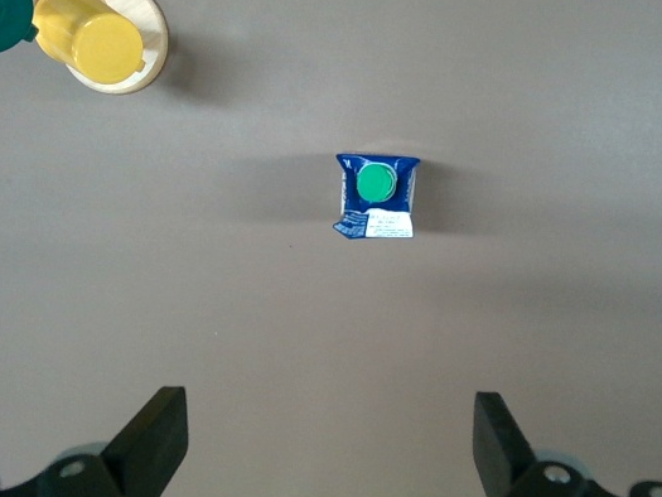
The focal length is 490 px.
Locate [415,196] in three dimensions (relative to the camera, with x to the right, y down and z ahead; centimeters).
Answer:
(10.3, -6.4, 58.8)

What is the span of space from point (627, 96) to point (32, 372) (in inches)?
33.00

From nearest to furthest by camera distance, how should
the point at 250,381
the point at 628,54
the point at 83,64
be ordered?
the point at 83,64 → the point at 628,54 → the point at 250,381

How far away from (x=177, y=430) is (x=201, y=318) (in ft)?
1.687

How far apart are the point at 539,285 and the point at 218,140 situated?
43.3 cm

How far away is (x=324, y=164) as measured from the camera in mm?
593

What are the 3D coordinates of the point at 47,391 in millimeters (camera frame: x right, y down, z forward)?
(-386, 195, 693)

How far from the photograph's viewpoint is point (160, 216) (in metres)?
0.629

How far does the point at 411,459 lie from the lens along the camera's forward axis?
0.654m

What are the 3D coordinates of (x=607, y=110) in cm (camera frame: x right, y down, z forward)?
(32.3, -16.1, 54.4)

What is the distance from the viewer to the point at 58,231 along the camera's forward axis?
25.49 inches

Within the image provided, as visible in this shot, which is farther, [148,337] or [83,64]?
[148,337]

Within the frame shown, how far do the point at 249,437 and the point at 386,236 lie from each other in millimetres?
412

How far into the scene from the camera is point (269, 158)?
59.9 cm

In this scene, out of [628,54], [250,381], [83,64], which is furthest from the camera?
[250,381]

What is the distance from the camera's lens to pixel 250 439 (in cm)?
67.4

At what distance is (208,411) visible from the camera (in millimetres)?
673

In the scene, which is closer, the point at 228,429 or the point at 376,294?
the point at 376,294

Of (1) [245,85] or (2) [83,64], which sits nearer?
(2) [83,64]

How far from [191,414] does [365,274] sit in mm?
307

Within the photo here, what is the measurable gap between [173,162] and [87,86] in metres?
0.137

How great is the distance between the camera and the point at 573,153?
0.557 meters

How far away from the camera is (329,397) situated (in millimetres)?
650
